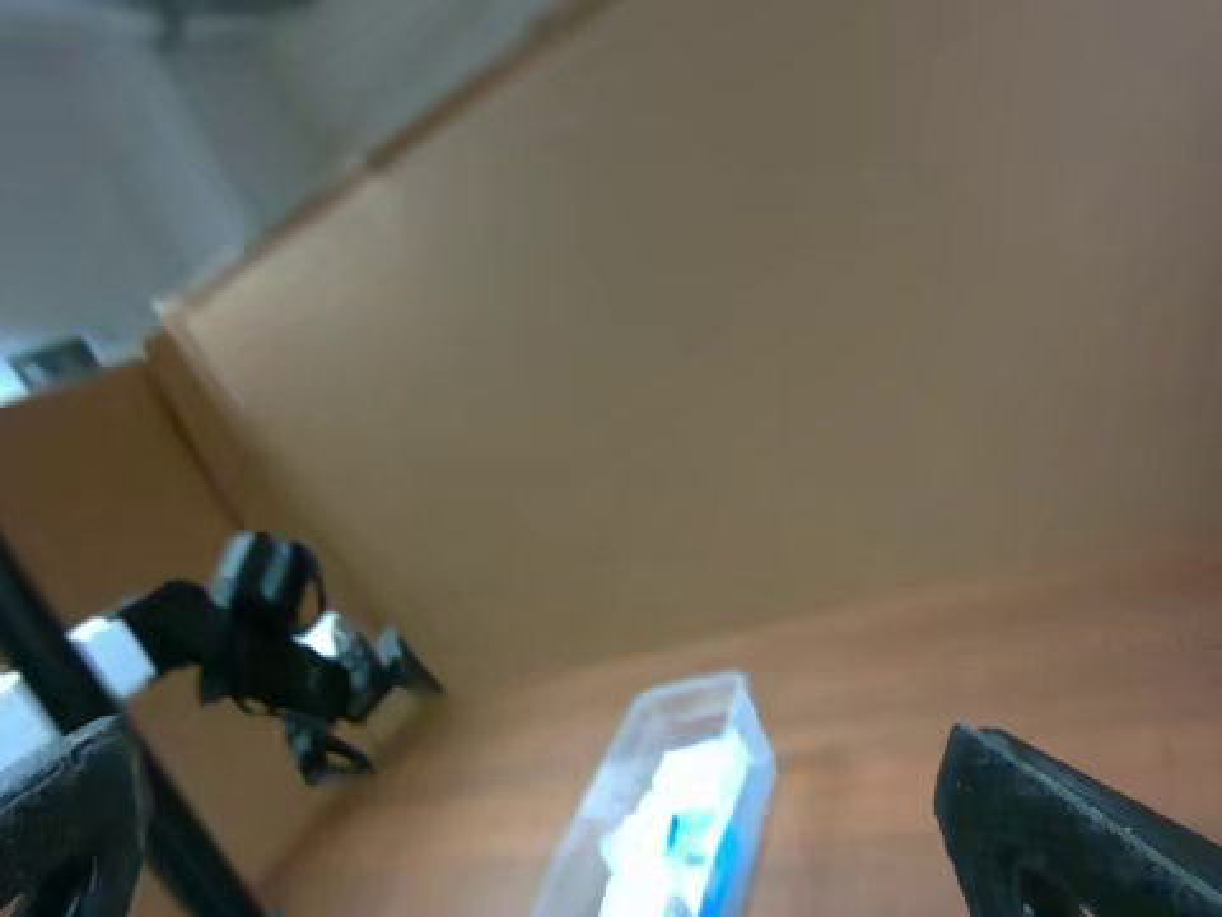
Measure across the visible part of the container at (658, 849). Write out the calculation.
Actual size ≈ 16.2 cm
Edge pixels: (591, 784), (762, 824)
Size in the image = sqrt((762 - 591)^2 + (824 - 784)^2) = 176 px
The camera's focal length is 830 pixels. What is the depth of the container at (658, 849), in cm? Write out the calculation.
Distance = focal length * actual size / size in the image = 830 * 16.2 / 176 = 76.4 cm
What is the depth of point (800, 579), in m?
1.04
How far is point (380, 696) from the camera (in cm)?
69.8
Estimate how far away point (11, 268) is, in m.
3.05
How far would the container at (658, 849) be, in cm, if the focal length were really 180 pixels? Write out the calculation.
Distance = focal length * actual size / size in the image = 180 * 16.2 / 176 = 16.6 cm
